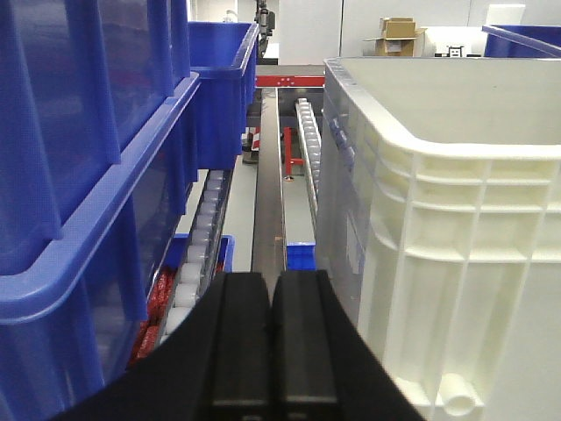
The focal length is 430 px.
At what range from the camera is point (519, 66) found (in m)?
0.433

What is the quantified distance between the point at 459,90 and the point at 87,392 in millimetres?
417

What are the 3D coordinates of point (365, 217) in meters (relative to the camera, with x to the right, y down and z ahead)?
(0.053, 0.015, 0.242)

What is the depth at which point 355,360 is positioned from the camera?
8.0cm

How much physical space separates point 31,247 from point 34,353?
0.184 feet

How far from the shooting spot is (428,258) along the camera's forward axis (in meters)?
0.200

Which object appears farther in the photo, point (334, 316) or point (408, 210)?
point (408, 210)

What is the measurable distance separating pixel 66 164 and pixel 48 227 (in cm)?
4.7

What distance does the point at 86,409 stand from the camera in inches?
2.55

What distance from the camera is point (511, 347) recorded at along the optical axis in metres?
0.223

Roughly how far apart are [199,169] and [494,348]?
1.965 ft

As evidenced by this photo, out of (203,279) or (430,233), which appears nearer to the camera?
(430,233)

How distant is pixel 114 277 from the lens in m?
0.328

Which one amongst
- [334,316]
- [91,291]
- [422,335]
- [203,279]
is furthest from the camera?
[203,279]

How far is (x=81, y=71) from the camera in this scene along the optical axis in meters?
0.273

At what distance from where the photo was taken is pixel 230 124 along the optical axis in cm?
68.8

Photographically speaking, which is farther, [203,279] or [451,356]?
[203,279]

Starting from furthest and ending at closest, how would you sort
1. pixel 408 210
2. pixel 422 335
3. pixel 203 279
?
pixel 203 279 → pixel 422 335 → pixel 408 210

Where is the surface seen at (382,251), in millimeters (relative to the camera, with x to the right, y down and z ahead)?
(57, 31, 221)

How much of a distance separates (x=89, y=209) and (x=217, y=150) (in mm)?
451

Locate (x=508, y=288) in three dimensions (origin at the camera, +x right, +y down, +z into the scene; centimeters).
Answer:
(11.4, 4.7, 20.9)

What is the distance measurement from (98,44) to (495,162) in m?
0.243

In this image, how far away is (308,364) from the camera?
0.259 feet
